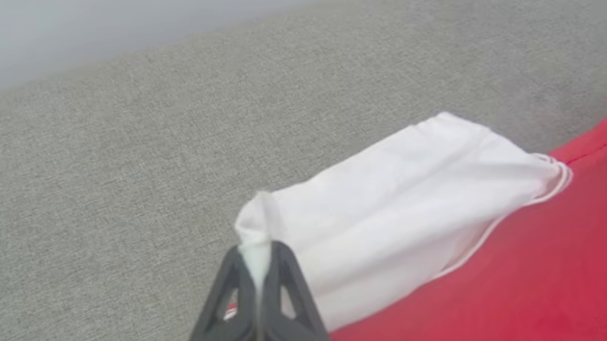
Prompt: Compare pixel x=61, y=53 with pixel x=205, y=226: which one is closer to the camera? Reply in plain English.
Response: Pixel x=205, y=226, I think.

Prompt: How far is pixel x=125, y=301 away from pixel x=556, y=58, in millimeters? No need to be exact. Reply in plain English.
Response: About 381 mm.

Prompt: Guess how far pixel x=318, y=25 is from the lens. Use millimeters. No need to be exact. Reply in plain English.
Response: The depth is 430 mm.

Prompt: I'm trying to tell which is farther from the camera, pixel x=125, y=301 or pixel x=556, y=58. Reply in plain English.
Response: Pixel x=556, y=58 is deeper.

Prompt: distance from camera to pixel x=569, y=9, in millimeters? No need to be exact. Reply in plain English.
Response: About 465 mm.

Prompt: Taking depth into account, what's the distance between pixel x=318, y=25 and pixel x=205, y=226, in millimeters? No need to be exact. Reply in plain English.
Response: 232 mm

